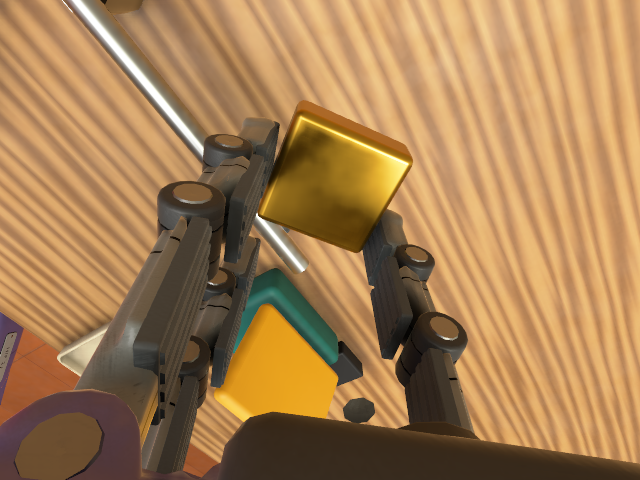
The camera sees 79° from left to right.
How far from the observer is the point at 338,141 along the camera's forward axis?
5.32 inches

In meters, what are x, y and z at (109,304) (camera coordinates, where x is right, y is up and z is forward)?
(-0.225, -0.069, 0.419)

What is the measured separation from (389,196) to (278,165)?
0.140 ft

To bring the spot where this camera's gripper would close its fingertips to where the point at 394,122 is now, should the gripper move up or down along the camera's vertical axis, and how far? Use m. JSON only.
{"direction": "up", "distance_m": 0.094}

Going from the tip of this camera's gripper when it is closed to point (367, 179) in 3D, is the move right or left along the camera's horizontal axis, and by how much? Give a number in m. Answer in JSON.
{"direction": "right", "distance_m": 0.019}

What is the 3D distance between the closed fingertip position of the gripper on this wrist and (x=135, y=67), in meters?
0.161

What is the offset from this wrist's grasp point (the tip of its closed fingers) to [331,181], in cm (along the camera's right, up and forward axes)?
(0.6, 2.2, -1.1)

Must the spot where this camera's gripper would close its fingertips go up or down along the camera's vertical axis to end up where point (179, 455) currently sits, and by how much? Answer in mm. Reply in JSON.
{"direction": "down", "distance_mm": 52}

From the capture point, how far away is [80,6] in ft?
0.685

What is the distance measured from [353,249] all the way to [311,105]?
5.8cm

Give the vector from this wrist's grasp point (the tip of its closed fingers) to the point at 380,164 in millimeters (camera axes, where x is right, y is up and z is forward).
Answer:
(23, 28, -15)

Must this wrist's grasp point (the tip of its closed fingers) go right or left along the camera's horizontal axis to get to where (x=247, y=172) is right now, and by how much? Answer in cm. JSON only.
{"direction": "left", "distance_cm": 1.8}

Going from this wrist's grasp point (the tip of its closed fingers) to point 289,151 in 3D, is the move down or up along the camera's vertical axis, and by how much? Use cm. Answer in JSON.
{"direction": "up", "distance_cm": 3.2}

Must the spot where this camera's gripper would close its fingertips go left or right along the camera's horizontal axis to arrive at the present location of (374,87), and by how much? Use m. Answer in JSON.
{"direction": "right", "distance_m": 0.043}

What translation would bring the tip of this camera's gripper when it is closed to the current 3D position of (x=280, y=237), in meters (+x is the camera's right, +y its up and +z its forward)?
(-0.028, 0.002, 0.135)

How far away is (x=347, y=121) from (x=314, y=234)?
0.045 meters

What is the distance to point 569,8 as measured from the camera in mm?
266

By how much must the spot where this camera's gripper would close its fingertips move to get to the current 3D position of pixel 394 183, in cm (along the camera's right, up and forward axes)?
(2.9, 2.1, -1.1)

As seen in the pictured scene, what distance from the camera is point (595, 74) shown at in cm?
28.9

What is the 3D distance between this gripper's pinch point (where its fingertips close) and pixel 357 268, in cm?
23.9
